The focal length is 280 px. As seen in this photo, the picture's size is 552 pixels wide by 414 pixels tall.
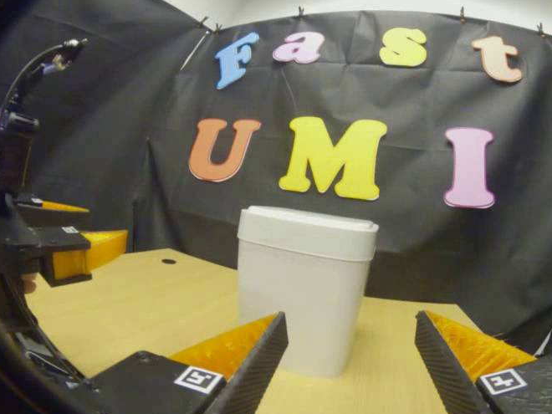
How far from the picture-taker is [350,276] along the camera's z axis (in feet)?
1.078

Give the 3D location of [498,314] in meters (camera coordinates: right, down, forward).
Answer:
(0.676, 0.421, 0.568)

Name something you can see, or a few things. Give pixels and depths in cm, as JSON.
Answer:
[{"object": "bin", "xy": [307, 288], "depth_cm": 34.4}, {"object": "desk", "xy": [152, 309], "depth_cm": 53.8}]

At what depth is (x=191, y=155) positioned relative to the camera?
112.6cm

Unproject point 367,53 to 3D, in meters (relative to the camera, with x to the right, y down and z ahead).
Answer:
(0.319, -0.706, 0.864)

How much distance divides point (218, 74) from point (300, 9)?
576 mm

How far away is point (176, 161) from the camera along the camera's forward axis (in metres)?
1.146

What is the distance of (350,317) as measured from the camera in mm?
334

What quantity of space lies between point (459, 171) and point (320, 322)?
670 millimetres

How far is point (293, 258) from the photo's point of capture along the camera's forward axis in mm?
351

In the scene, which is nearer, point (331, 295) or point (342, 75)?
point (331, 295)

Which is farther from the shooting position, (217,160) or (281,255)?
(217,160)

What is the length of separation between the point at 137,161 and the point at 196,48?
2.494 feet

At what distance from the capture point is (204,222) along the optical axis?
1053 mm

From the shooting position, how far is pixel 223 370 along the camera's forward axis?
0.302 ft

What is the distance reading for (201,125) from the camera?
1.137 meters

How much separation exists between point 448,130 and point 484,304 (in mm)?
673
